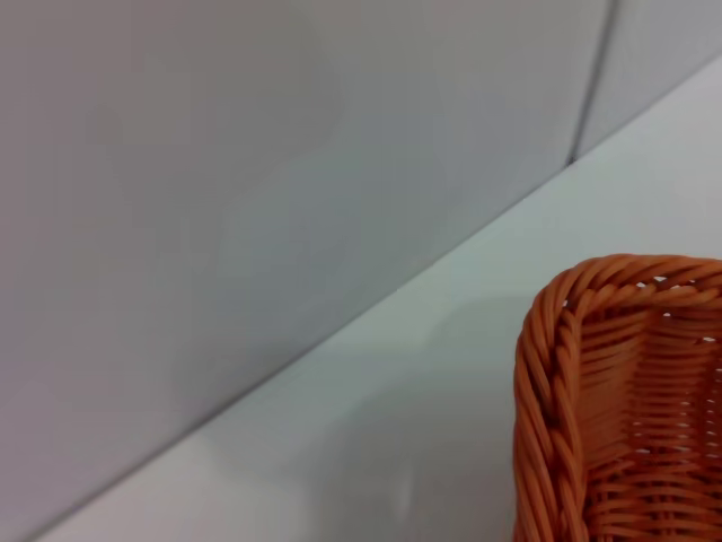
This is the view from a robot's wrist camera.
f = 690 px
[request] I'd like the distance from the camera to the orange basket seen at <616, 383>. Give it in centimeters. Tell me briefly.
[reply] The distance between the lens and the orange basket seen at <616, 383> is 23.9cm.
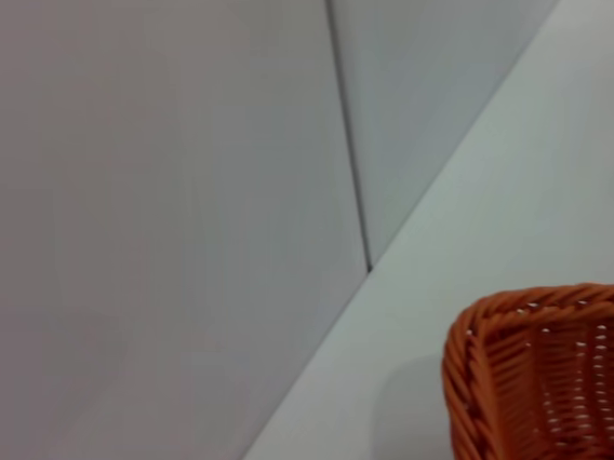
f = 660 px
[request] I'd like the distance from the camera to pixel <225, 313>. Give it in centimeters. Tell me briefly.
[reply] The distance between the lens and pixel <225, 313> is 27.7cm.
